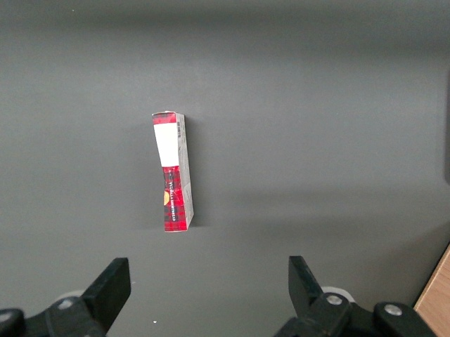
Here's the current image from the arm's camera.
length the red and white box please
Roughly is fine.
Probably 0.22 m.
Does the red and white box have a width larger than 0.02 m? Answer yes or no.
Yes.
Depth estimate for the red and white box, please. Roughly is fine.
Approximately 0.44 m.
